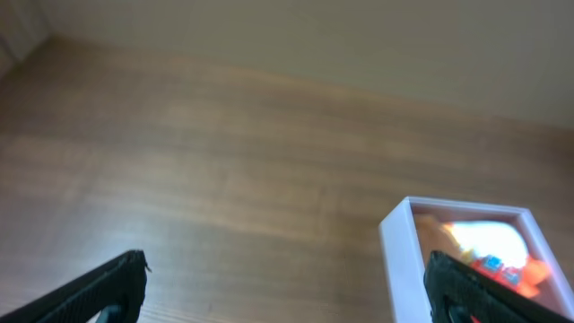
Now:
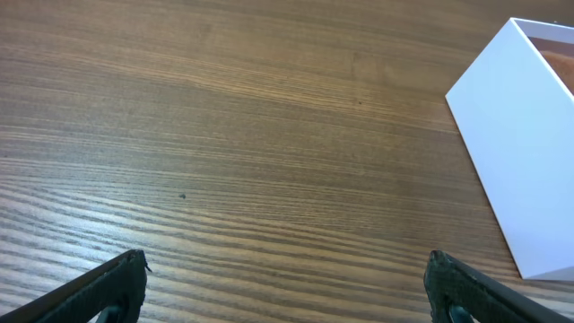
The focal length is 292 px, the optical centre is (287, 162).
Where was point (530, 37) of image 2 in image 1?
[423, 203]
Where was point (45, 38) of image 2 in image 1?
[127, 192]
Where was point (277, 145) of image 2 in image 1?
[265, 270]
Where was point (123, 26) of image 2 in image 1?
[172, 178]
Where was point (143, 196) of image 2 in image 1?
[188, 308]
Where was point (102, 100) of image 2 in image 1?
[163, 240]
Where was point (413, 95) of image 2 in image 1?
[358, 224]
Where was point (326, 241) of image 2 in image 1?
out of view
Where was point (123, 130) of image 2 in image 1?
[175, 262]
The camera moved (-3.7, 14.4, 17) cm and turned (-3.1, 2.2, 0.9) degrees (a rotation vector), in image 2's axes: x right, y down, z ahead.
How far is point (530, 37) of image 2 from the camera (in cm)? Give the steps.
Match in image 1: (423, 203)
Lens distortion: small
Corrected for the turn = (423, 203) rotated by (3.1, -2.2, -0.9) degrees = (409, 184)
Shift in y = 184 − 37 = 147 px
Pixels from centre = 184 − 162 = 22 px
Depth = (focal length × move down − pixels from centre × move ahead) ÷ shift = (292 × 14.4 − 22 × 17) ÷ 147 = (4204.8 − 374) ÷ 147 = 3830.8 ÷ 147 = 26.1 cm
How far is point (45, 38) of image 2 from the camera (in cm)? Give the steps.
Match in image 1: (127, 192)
Lens distortion: small
Corrected for the turn = (127, 192) rotated by (3.1, -2.2, -0.9) degrees = (113, 179)
Shift in y = 179 − 38 = 141 px
Pixels from centre = 179 − 162 = 17 px
Depth = (focal length × move down − pixels from centre × move ahead) ÷ shift = (292 × 14.4 − 17 × 17) ÷ 141 = (4204.8 − 289) ÷ 141 = 3915.8 ÷ 141 = 27.8 cm
